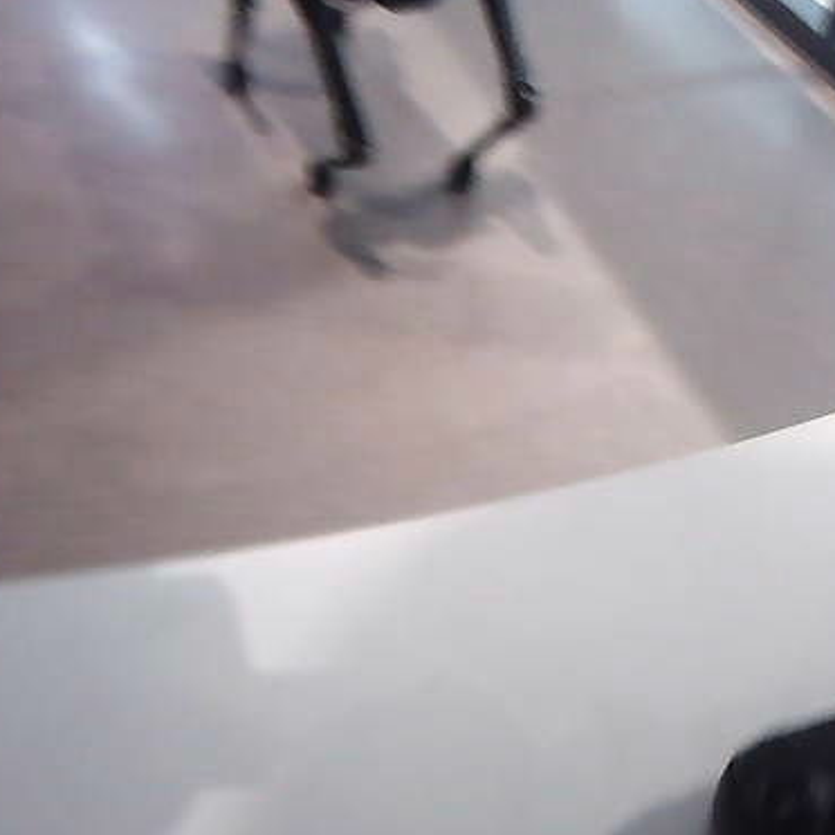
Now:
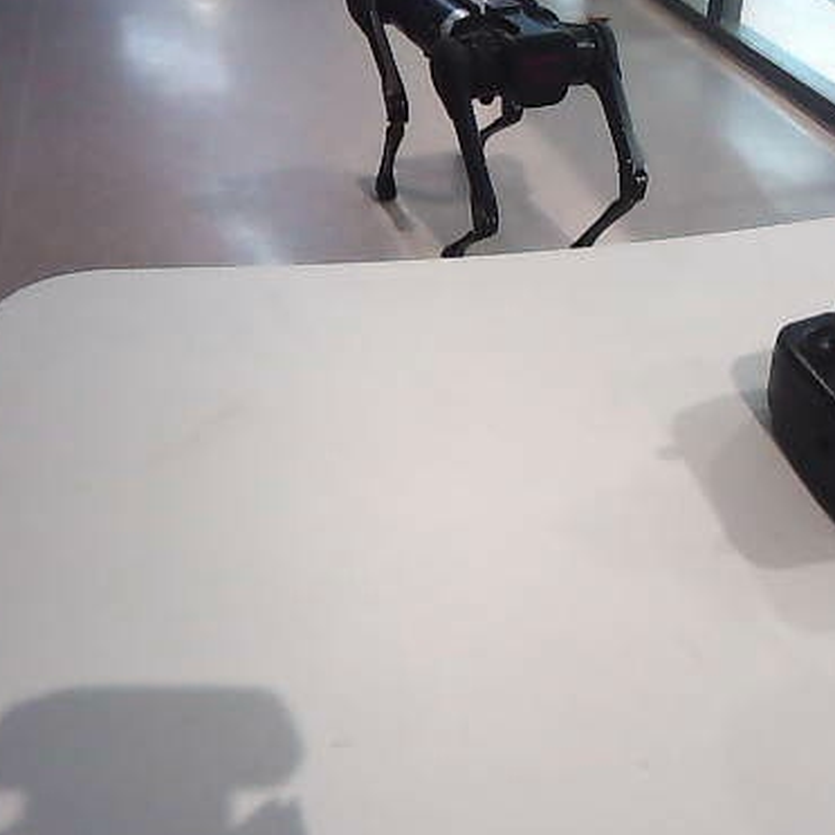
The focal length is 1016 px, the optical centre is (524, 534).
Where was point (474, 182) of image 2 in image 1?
[341, 106]
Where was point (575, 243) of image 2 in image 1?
[459, 157]
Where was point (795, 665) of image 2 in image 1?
out of view
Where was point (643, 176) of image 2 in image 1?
[534, 94]
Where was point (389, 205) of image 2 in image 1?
[242, 100]
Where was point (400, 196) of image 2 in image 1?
[255, 88]
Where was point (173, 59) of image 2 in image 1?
out of view
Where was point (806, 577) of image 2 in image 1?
out of view
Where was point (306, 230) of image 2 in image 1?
[149, 137]
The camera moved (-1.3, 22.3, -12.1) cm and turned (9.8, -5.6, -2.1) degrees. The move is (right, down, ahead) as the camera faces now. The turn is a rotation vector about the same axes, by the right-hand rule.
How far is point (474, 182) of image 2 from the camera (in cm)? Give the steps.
In image 1: (341, 106)
Lens distortion: small
Without the rotation = (341, 106) rotated by (-9.8, 5.6, 2.1) degrees = (461, 298)
Disparity in y = 298 − 182 = 116 px
Pixels from centre = 298 − 534 = -236 px
Depth = (focal length × move down − pixels from centre × move ahead) ÷ disparity = (1016 × 22.3 − (-236) × (-12.1)) ÷ 116 = (22656.8 − 2855.6) ÷ 116 = 19801.2 ÷ 116 = 170.7 cm
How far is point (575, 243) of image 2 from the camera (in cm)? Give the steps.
In image 1: (459, 157)
Lens distortion: small
Without the rotation = (459, 157) rotated by (-9.8, 5.6, 2.1) degrees = (569, 345)
Disparity in y = 345 − 243 = 102 px
Pixels from centre = 345 − 534 = -189 px
Depth = (focal length × move down − pixels from centre × move ahead) ÷ disparity = (1016 × 22.3 − (-189) × (-12.1)) ÷ 102 = (22656.8 − 2286.9) ÷ 102 = 20369.9 ÷ 102 = 199.7 cm
